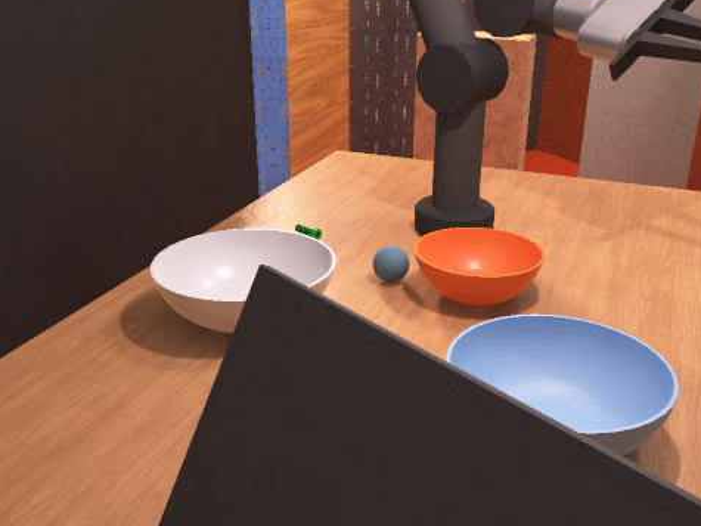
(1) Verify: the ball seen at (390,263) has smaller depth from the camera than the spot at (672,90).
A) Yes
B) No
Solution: A)
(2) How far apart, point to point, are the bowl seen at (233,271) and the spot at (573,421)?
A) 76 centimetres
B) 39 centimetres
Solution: B)
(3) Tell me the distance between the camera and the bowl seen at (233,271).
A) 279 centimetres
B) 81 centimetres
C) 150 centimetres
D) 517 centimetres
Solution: B)
